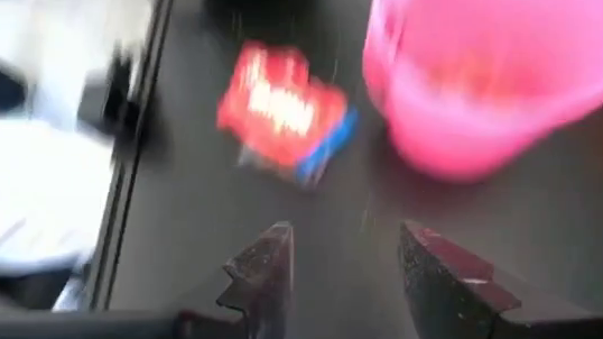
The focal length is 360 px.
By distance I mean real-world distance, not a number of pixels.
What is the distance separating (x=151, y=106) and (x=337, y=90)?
0.187 meters

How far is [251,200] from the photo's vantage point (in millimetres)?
313

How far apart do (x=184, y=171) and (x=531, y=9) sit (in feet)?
0.997

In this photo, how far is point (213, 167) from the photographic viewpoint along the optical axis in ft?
1.086

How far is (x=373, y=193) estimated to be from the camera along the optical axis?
0.297m

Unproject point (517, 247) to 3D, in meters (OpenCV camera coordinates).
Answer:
(0.160, 0.058, 0.262)

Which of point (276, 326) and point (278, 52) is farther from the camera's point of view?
point (278, 52)

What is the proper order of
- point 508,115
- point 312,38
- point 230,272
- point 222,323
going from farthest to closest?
point 312,38 > point 508,115 > point 230,272 > point 222,323

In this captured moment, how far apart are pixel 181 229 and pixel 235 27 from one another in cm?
22.1

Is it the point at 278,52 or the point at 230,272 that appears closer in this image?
the point at 230,272

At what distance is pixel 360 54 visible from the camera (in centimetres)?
35.3

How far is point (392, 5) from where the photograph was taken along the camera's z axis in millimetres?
244

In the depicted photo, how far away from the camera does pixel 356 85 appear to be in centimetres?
33.9

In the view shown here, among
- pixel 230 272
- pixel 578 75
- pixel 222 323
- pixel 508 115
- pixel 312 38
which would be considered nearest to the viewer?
pixel 222 323

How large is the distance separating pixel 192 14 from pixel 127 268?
0.912ft

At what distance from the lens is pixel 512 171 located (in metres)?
0.284

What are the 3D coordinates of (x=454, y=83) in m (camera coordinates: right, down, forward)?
(0.124, -0.069, 0.290)

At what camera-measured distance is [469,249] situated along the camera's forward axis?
0.267 meters

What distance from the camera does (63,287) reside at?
0.623m

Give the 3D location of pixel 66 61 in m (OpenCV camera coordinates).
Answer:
(-0.966, -0.445, 1.528)

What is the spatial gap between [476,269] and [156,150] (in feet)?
1.076

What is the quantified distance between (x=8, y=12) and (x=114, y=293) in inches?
79.73
